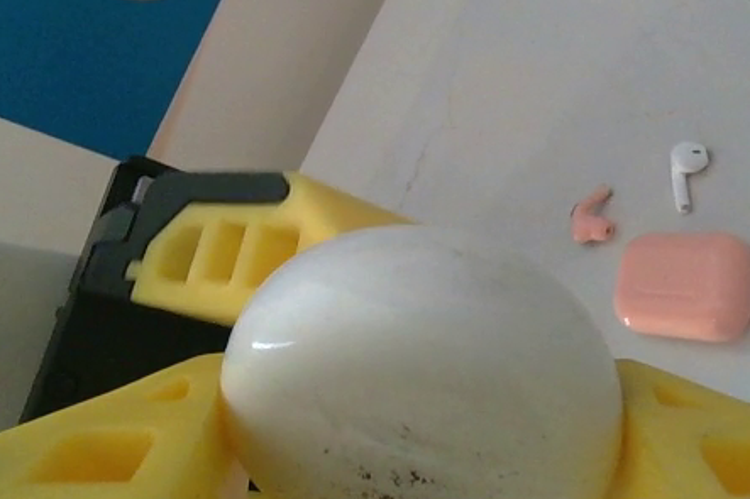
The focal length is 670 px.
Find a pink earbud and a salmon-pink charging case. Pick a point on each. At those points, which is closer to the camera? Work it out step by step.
Pink earbud: pixel (593, 227), depth ≈ 33.3 cm
Salmon-pink charging case: pixel (683, 285), depth ≈ 27.2 cm
Comparison: 27.2 < 33.3
Answer: salmon-pink charging case
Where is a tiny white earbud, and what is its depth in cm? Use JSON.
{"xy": [686, 158], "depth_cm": 31.1}
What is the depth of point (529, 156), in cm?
40.7
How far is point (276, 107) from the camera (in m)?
0.71
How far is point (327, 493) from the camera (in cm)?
7.8
